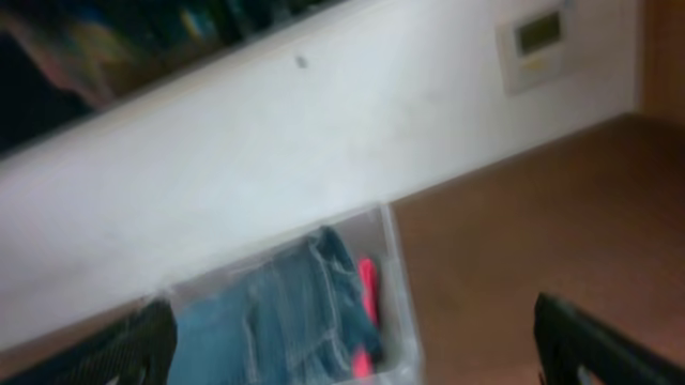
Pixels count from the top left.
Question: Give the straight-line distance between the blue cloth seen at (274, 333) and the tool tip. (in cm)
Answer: 35.3 centimeters

